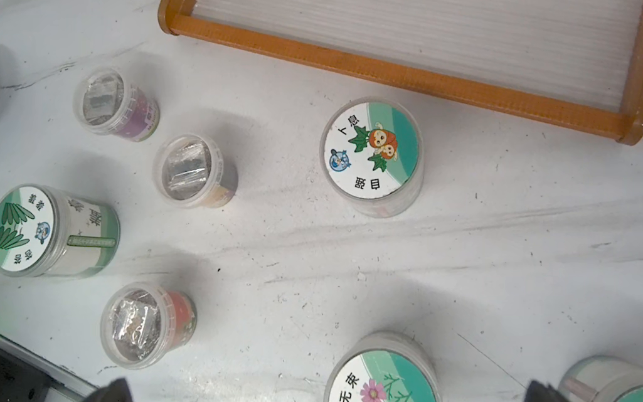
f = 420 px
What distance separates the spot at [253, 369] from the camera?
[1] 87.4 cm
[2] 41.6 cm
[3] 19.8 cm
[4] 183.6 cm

2

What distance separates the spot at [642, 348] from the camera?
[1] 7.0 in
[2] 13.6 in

2

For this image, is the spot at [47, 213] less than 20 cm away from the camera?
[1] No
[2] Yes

1

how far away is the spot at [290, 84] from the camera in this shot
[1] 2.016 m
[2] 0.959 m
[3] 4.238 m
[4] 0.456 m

4

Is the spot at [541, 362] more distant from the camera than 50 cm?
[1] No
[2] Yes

1

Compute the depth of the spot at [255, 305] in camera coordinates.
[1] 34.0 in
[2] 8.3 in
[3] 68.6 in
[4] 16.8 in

4

